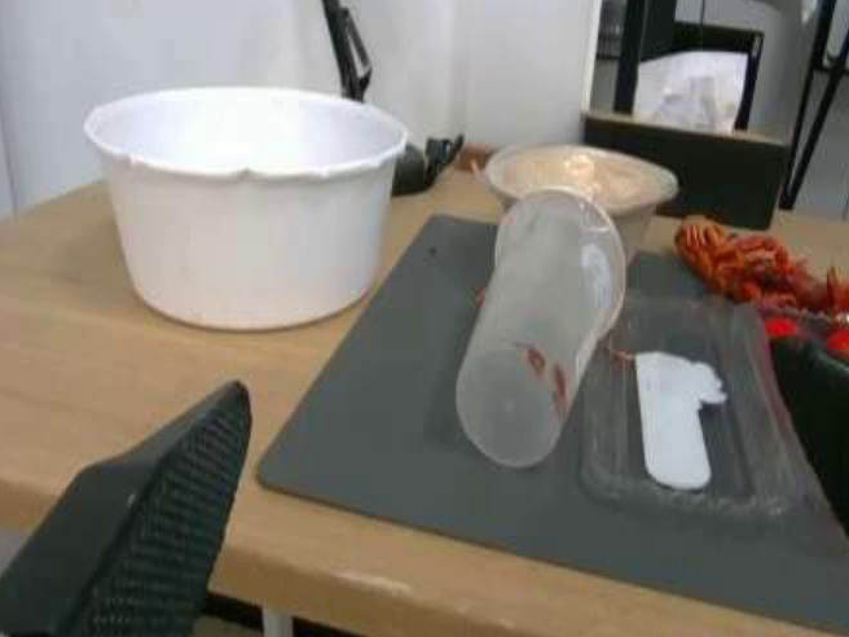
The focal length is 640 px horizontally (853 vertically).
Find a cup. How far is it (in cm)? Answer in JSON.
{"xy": [555, 290], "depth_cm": 35.1}
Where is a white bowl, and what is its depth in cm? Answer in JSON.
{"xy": [249, 193], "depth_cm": 38.5}
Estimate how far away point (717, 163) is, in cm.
71.9
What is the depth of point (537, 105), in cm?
80.8
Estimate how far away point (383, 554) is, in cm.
28.3
